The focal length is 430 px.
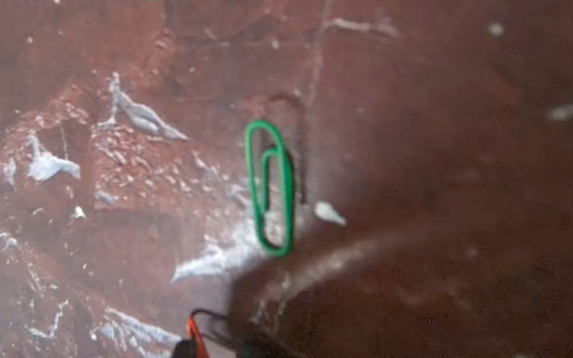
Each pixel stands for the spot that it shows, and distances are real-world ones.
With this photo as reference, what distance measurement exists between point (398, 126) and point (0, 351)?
0.20 m

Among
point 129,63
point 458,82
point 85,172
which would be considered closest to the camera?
point 458,82

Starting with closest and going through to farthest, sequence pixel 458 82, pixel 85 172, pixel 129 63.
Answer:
pixel 458 82
pixel 129 63
pixel 85 172

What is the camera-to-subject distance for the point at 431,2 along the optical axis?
0.204ft

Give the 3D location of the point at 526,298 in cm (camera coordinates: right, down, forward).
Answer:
(3.4, 1.5, 7.3)

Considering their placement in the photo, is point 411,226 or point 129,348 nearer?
point 411,226

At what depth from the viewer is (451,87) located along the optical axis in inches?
2.58

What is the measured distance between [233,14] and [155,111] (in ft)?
0.10

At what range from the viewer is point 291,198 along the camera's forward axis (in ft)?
0.27

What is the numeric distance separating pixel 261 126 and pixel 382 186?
2.2cm

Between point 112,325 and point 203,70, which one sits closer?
point 203,70

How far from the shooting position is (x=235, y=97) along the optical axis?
0.08 metres

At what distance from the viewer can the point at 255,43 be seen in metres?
0.07

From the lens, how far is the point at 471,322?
0.08 m

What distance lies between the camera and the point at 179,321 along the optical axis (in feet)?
0.37

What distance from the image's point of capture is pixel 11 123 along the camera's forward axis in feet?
0.39

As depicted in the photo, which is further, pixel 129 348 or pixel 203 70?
pixel 129 348

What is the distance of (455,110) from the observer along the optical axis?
0.218 ft

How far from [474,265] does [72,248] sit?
0.11 metres

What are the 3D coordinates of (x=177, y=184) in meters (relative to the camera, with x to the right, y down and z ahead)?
(-0.025, 0.001, 0.096)

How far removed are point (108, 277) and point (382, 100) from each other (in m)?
0.09

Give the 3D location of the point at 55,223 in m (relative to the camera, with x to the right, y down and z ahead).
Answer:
(-0.071, 0.013, 0.125)
